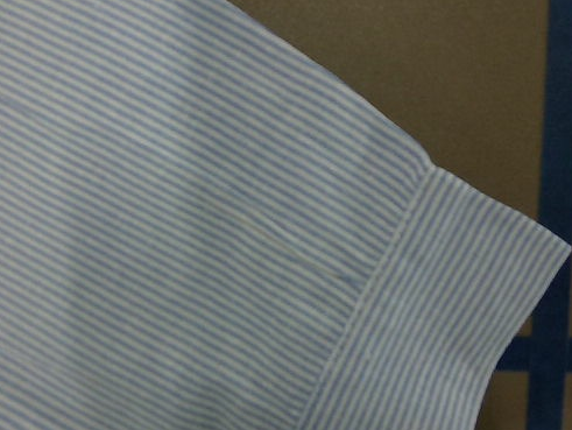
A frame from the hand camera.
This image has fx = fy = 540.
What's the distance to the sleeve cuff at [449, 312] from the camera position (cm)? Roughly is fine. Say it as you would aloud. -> Fourteen centimetres.
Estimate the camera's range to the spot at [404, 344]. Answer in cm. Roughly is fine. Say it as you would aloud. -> Fourteen centimetres.
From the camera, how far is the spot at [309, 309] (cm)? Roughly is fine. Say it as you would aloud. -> Fourteen centimetres.
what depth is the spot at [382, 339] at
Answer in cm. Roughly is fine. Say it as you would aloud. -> Fourteen centimetres.
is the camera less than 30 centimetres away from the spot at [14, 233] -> Yes.
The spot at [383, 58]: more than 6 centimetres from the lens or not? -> Yes.
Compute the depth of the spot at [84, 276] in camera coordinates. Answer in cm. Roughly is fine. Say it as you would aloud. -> Fifteen centimetres.
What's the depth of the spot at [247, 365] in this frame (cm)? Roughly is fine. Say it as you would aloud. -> Fourteen centimetres.
